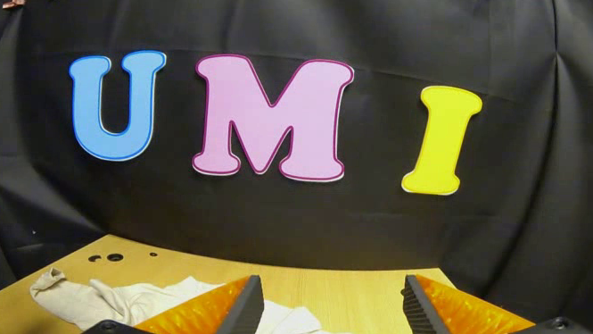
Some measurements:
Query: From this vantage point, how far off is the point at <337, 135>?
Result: 69.1 centimetres
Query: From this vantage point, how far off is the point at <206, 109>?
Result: 66.5 centimetres
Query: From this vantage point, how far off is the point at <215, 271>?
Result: 75.5 centimetres
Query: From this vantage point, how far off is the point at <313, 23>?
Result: 62.9 centimetres
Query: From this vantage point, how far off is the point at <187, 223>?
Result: 75.4 centimetres
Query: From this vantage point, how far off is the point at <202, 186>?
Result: 71.7 centimetres
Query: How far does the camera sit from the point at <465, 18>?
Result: 62.1 centimetres
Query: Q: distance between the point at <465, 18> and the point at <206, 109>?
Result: 78.9 centimetres
